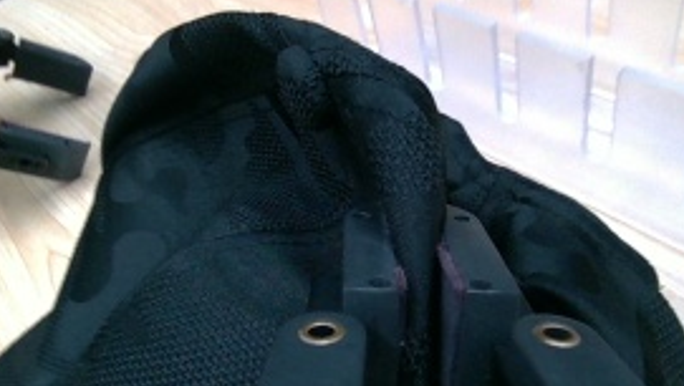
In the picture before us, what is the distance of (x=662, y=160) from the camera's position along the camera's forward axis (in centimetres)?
19.0

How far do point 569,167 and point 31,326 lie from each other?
0.777ft

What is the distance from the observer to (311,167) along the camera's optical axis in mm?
133

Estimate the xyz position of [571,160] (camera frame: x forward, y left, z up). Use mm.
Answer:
(223, -95, 13)

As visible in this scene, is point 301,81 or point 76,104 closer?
point 301,81

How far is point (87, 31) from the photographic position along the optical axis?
427 mm

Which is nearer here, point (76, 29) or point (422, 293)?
point (422, 293)

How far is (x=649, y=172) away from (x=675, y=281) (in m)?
0.041

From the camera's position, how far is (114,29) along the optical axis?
1.380 ft

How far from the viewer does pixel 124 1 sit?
1.477ft

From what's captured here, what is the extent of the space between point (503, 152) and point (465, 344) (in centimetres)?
18.2

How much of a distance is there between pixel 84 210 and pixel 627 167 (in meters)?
0.255

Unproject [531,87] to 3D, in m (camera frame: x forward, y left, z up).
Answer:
(0.217, -0.075, 0.042)

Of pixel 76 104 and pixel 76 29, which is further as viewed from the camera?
pixel 76 29

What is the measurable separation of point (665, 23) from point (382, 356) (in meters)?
0.224

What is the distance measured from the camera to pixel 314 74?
12.2 cm

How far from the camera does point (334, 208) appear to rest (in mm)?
125

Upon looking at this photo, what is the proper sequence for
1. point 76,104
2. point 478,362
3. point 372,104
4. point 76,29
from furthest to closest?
point 76,29, point 76,104, point 372,104, point 478,362

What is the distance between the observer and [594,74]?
19.2cm

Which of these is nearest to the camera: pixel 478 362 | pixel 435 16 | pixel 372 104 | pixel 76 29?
pixel 478 362

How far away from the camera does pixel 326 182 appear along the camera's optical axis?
0.423 ft

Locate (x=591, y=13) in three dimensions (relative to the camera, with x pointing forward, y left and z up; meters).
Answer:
(0.262, -0.119, 0.085)

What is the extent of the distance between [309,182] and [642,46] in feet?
0.639
